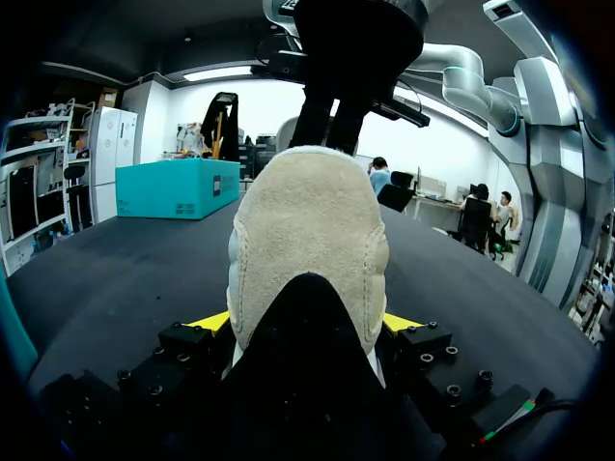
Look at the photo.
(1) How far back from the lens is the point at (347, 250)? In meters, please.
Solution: The point at (347, 250) sits about 0.081 meters away.
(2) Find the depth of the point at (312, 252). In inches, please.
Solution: Somewhere near 3.1 inches.
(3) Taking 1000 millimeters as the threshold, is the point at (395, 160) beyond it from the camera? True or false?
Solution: True
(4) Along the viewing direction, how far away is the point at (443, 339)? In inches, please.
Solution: Approximately 2.5 inches.
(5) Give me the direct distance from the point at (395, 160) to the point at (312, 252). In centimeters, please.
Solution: That's roughly 356.7 centimeters.
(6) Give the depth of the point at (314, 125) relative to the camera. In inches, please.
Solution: I'd say 5.0 inches.
